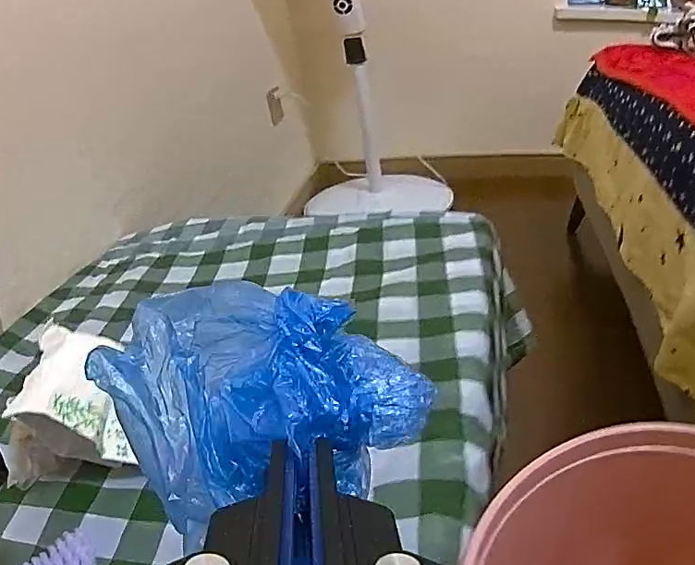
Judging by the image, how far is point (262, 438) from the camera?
0.117 m

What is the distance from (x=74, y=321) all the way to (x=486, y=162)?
52.98 inches

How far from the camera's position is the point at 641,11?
1.311 meters

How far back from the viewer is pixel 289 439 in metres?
0.114

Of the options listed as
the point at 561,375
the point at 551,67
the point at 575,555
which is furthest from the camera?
the point at 551,67

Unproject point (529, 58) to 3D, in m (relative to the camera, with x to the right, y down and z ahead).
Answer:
(0.517, -0.631, 1.459)

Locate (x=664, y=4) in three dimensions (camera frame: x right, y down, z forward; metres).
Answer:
(1.078, -0.945, 1.531)

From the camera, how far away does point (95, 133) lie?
695 millimetres

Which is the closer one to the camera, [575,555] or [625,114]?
[575,555]

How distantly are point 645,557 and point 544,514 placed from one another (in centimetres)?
11.9

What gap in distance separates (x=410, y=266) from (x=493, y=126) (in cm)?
117.9

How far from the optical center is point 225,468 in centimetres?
11.9

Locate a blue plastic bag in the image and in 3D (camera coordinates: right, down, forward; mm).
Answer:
[245, 381], at (-23, 22, 127)

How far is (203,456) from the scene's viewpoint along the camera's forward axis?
122mm

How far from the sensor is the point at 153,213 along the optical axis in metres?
0.847

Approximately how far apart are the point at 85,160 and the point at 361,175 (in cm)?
105.8

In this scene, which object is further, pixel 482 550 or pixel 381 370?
pixel 482 550

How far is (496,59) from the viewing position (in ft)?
4.830
